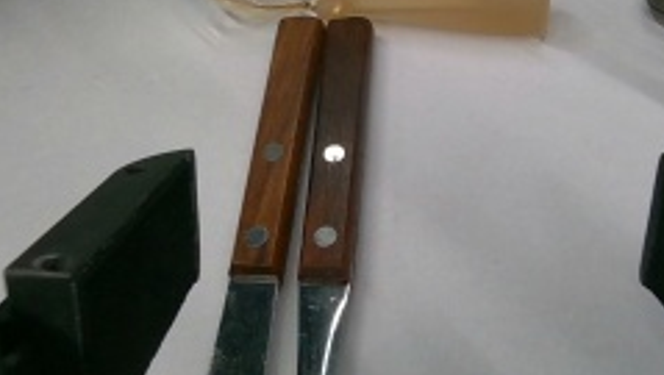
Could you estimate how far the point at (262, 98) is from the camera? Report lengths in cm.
19.9 cm.
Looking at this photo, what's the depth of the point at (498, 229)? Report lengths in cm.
15.8 cm.
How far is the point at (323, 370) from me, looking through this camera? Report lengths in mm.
139 mm.
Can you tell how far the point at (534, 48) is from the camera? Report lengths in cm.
19.6 cm.
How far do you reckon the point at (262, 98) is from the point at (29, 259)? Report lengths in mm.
136 mm.
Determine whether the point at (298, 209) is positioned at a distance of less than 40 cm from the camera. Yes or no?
Yes.
